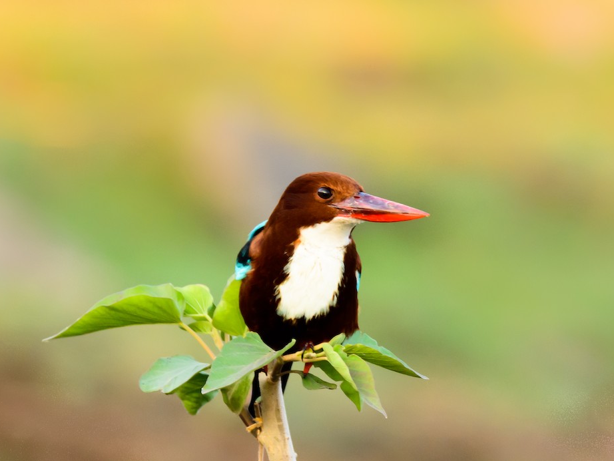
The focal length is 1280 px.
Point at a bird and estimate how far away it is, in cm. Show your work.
Pixel: (307, 263)
Edges: (250, 404), (353, 179)
Size in pixels = sqrt((353 - 250)^2 + (404 - 179)^2) = 247 px
True size: about 15.9 cm
Depth = focal length * true size / size in pixels = 1280 * 15.9 / 247 = 82.4 cm
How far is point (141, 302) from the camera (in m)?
0.746
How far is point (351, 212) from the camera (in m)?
0.805
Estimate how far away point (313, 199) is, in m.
0.814
